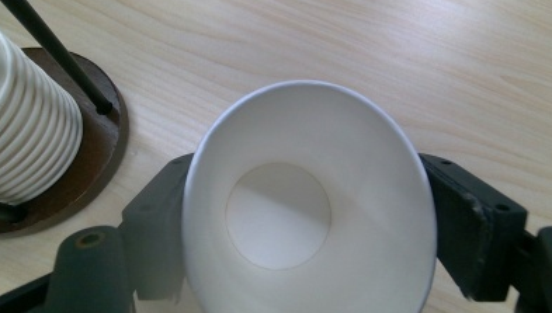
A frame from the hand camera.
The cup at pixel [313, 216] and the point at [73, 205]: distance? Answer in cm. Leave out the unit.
12
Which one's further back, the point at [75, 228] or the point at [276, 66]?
point at [276, 66]
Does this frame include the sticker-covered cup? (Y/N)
N
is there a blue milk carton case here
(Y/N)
N
